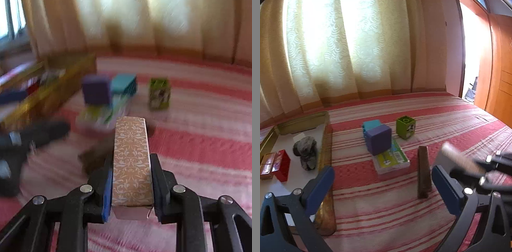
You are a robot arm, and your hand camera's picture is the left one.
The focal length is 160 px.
Question: width check, the tan patterned box seen at 131,158 vs 1 cm: is it wider
[1] Yes [2] No
Answer: 1

Question: I'd like the distance from the camera to the tan patterned box seen at 131,158.
[1] 6.3 cm [2] 3.7 cm [3] 2.2 cm [4] 10.5 cm
Answer: 4

